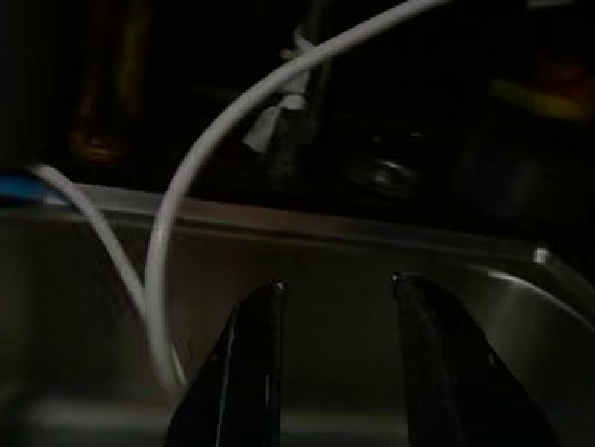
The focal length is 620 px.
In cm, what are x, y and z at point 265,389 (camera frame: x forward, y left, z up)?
(7.6, 0.4, -2.0)

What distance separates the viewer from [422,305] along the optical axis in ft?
0.301

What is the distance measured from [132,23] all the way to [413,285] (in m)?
0.426

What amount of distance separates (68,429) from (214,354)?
495mm

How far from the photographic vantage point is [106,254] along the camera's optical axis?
1.587 feet

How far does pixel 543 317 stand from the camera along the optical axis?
1.753 ft

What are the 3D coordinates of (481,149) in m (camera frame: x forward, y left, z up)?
(0.598, -0.179, 0.073)

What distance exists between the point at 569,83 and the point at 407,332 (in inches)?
20.73

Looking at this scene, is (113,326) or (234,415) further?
(113,326)

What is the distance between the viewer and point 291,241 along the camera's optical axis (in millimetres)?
518

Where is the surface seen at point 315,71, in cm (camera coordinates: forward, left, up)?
(50.0, -1.5, 12.5)

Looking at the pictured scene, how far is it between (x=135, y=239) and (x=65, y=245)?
5.3 centimetres

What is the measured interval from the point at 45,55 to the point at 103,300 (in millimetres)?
193

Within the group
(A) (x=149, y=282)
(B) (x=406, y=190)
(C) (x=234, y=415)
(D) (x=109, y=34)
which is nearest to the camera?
(C) (x=234, y=415)

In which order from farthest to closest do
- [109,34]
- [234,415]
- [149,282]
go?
[109,34], [149,282], [234,415]

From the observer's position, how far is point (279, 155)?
1.780 feet

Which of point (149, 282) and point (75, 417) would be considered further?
point (75, 417)

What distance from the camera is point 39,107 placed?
0.448 m

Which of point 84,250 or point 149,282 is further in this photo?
point 84,250

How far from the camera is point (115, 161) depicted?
1.701ft

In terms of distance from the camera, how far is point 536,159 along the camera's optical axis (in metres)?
0.578

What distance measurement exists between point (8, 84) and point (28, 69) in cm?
1.8

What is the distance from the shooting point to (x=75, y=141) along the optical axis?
504mm
